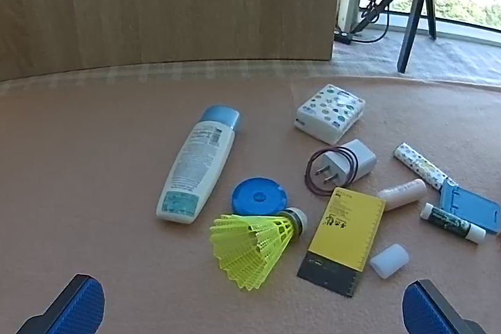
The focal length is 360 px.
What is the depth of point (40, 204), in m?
0.32
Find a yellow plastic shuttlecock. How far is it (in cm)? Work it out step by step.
Location: (247, 244)
Edges: (227, 214), (279, 256)
Apparent span = sqrt((279 - 227)**2 + (256 - 214)**2) = 67 px
Actual span ~ 4.9 cm
Depth = focal length * actual span / apparent span = 360 * 4.9 / 67 = 26.3 cm
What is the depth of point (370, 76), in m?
0.50
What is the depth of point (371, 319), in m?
0.26
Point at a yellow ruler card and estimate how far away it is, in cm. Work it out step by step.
Location: (351, 217)
Edges: (322, 216), (375, 237)
Apparent span = sqrt((375 - 322)**2 + (237 - 216)**2) = 57 px
Actual span ~ 5.0 cm
Depth = focal length * actual span / apparent span = 360 * 5.0 / 57 = 31.6 cm
